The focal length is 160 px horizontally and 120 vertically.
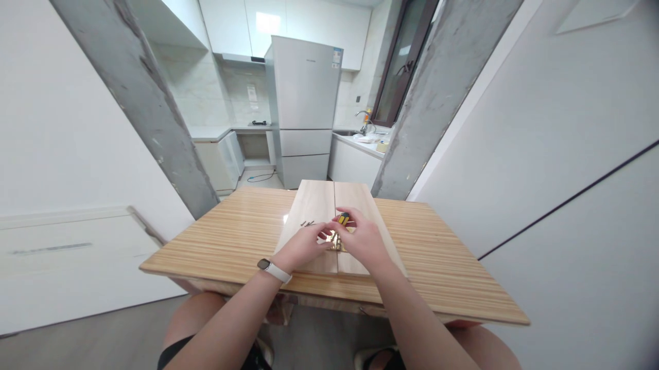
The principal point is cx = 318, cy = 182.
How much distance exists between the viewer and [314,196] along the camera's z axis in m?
0.691

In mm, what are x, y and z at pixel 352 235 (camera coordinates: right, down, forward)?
(63, 131, 301)

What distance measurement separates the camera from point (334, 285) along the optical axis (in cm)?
35.9

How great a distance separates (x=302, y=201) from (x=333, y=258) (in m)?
0.302

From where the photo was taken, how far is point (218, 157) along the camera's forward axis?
1.511 meters

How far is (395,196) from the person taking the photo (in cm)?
89.5

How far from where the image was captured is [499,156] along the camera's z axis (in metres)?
0.589

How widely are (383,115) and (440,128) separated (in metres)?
1.691

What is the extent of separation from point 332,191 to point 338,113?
9.261 ft

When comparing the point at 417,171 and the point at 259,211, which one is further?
the point at 417,171

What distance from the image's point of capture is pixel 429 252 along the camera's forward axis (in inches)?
18.53

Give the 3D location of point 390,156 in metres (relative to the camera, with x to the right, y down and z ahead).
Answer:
(0.393, -0.195, 0.883)

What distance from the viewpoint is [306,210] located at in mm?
599

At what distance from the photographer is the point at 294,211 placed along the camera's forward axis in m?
0.588

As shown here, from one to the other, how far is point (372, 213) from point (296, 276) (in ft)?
1.187

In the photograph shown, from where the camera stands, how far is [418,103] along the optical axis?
67.9 cm

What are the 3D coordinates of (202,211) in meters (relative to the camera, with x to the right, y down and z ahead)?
(-0.431, 0.144, 0.595)

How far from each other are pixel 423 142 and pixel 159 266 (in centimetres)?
103.2

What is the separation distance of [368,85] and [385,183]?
189.9 cm
